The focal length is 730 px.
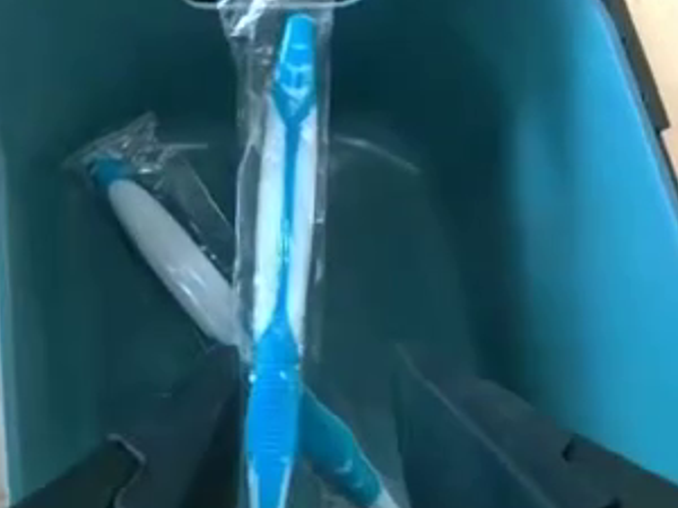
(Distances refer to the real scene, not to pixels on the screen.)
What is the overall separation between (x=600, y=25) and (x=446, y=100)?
0.046 meters

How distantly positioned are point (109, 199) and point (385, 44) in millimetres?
88

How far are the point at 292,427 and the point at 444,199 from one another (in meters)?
0.098

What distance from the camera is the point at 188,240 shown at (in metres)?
0.200

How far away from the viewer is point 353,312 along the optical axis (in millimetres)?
221

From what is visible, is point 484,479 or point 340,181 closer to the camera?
point 484,479

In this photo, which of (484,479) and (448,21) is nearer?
(484,479)

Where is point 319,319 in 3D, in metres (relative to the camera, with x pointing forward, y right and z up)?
(0.216, -0.006, -0.019)

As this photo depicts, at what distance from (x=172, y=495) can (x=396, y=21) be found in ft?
0.520

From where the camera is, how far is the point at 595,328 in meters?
0.187

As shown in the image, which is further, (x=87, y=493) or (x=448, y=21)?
(x=448, y=21)

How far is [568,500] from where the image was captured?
64mm

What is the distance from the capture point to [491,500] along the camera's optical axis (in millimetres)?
74

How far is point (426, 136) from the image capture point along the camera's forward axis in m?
0.230

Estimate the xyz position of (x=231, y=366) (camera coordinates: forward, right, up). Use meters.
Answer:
(0.094, -0.014, -0.015)

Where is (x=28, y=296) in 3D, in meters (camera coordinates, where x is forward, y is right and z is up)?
(0.157, -0.069, -0.010)

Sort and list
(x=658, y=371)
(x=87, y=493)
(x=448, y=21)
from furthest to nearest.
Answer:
(x=448, y=21)
(x=658, y=371)
(x=87, y=493)

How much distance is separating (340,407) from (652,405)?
0.079m

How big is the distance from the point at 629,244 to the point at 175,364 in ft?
0.392

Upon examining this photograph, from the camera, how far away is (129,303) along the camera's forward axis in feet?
0.661

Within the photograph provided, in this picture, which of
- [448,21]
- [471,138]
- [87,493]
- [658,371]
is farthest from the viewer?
[471,138]

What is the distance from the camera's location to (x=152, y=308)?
20.3cm

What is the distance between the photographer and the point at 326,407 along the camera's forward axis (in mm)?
207
